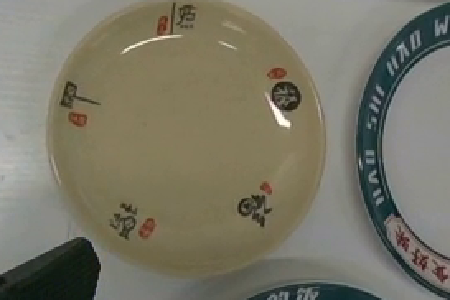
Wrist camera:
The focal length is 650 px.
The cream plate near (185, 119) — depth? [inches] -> 14.2 in.
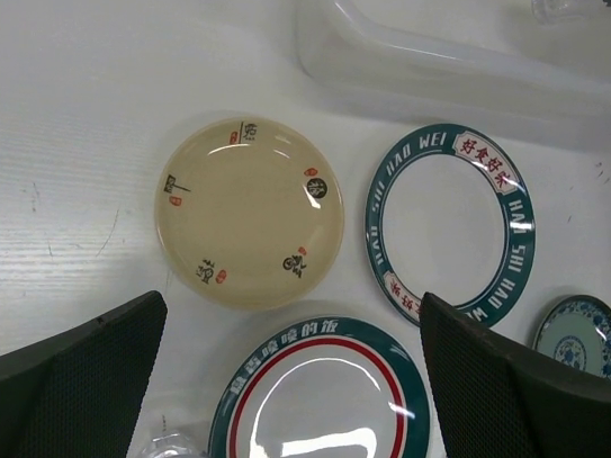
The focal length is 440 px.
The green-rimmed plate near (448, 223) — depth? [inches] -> 17.1 in.
